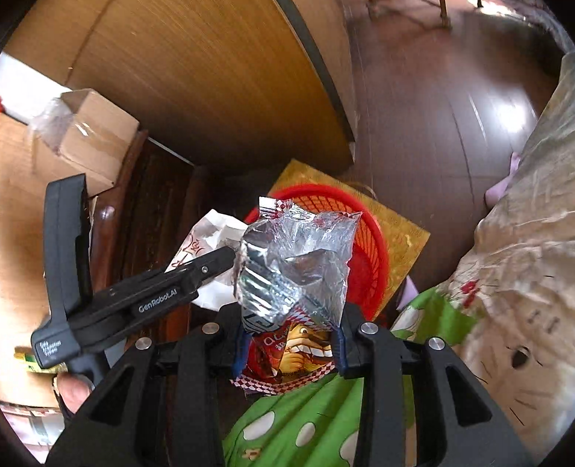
Seen from the camera, the spot at (219, 138) lies at a depth of 564 mm.
The additional distance from the camera to the spot at (437, 71), beyond the spot at (241, 63), is 247 mm.
The distance from the camera to the spot at (304, 96) is 390 mm.
Along the camera's viewing axis, the spot at (208, 130) is 527 mm out.
The estimated depth of the spot at (313, 303) from the camera is 82 mm.
Measured from the camera, the spot at (284, 126) is 495 mm away.
From the spot at (437, 71) to the spot at (208, 130) it is 860 mm.
